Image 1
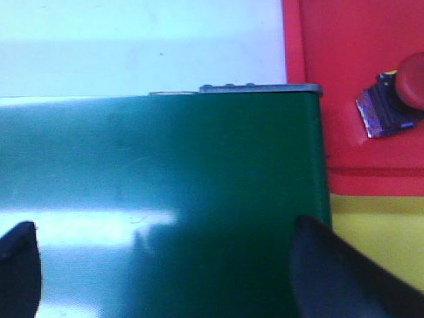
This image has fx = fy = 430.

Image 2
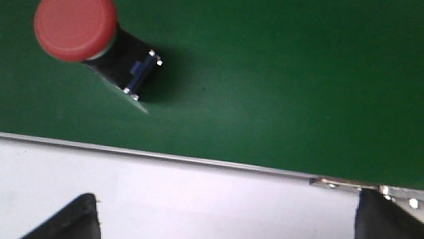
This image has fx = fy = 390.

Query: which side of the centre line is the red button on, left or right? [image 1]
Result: right
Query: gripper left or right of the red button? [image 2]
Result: right
